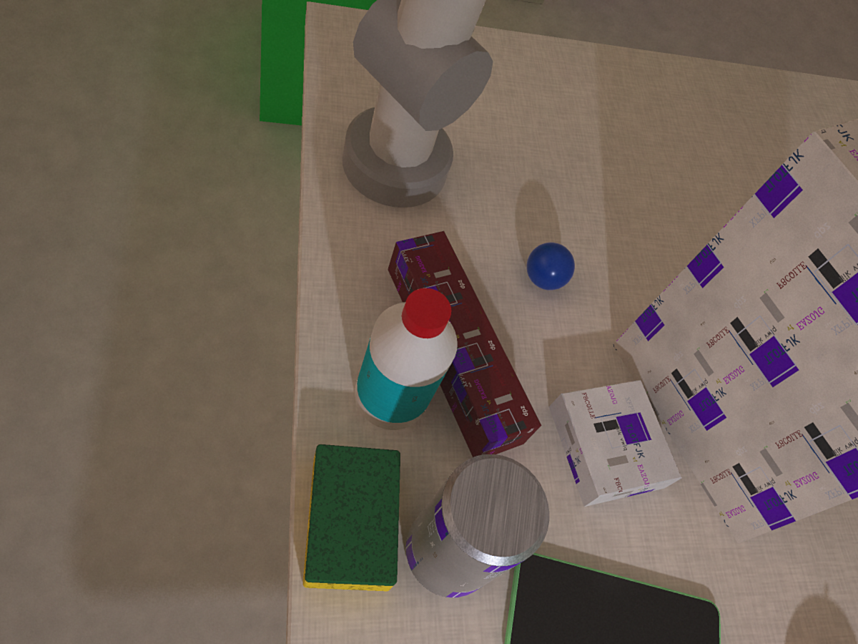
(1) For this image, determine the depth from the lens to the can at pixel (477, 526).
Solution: Looks like 41.6 cm.
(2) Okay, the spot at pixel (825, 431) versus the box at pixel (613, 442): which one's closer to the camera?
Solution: The spot at pixel (825, 431) is closer to the camera.
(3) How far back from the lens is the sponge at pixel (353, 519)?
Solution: Around 49.6 cm.
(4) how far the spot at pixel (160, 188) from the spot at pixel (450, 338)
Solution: Straight line: 123.6 cm.
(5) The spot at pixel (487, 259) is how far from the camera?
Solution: About 66.5 cm.
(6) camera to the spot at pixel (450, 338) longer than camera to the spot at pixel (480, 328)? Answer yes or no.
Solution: No.
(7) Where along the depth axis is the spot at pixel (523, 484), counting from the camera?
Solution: Approximately 43.4 cm.
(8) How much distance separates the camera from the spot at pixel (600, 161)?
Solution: Approximately 75.9 cm.
